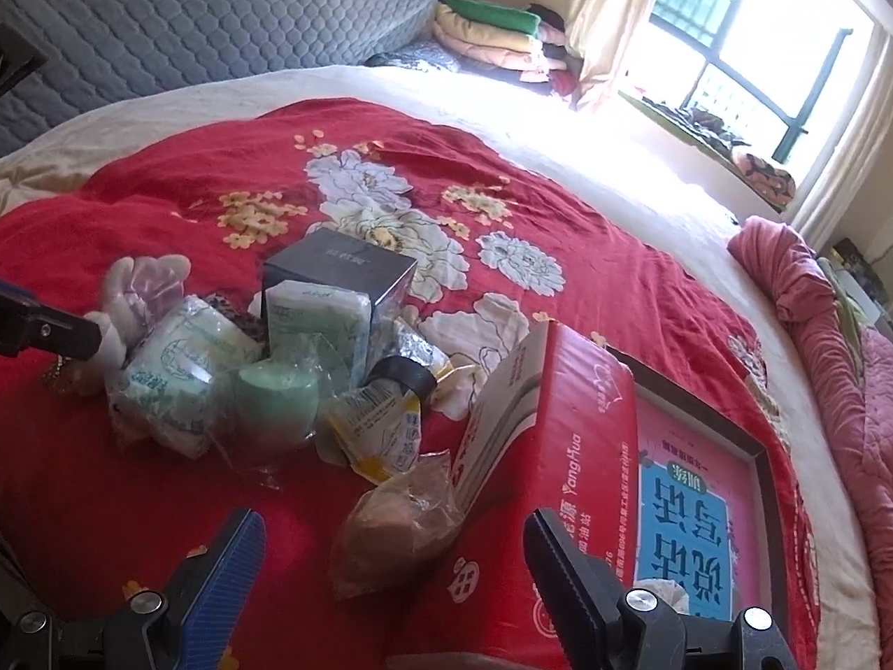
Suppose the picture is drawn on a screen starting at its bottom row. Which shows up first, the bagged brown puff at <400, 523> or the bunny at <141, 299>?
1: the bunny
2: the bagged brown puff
2
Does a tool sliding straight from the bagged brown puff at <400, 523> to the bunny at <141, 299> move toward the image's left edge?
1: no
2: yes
2
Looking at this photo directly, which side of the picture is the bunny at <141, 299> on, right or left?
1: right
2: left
2
